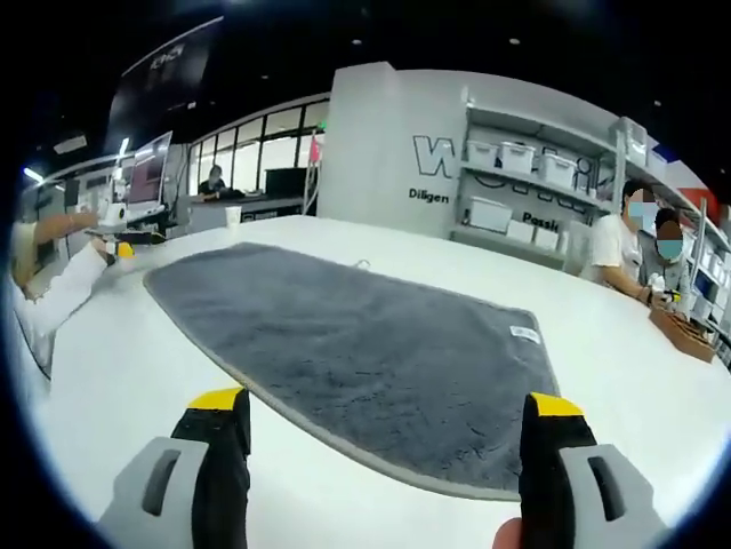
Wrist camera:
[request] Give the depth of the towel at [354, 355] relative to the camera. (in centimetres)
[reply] 24.9
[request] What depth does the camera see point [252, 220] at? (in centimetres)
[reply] 227.7
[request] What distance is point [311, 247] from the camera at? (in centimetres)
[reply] 64.6
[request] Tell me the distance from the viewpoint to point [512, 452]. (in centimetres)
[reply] 14.1
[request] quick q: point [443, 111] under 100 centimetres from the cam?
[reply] no
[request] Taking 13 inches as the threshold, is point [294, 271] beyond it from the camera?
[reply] yes
